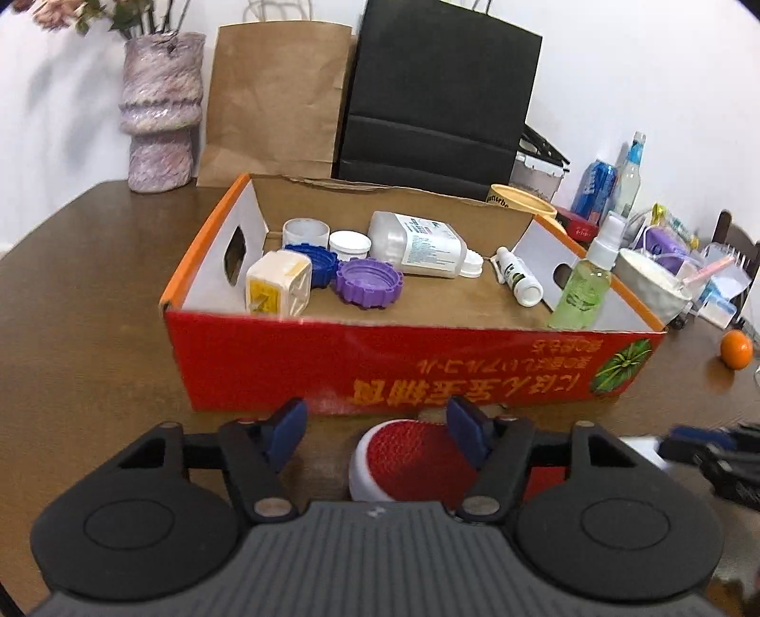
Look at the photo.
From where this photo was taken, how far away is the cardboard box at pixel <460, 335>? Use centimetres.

16.2 centimetres

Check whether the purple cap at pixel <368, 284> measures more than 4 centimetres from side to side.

Yep

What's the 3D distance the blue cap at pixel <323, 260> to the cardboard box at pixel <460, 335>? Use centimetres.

16.7 centimetres

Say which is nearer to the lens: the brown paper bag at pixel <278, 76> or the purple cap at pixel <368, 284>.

The purple cap

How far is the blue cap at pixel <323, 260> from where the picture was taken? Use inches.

11.6 inches

